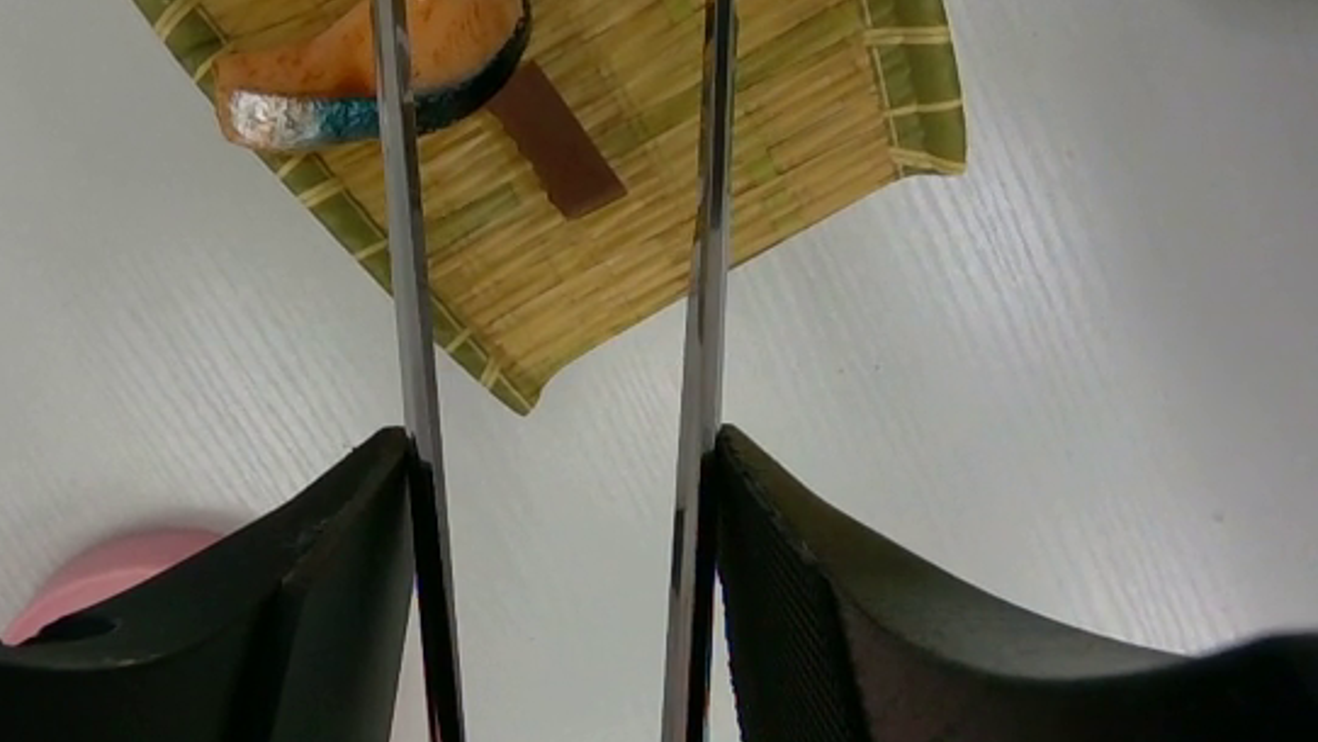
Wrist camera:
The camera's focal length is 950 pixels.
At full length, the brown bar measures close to 1.4 inches.
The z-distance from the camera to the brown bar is 8.5 inches.
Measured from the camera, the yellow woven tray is 8.7 inches away.
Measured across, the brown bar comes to 0.6 inches.
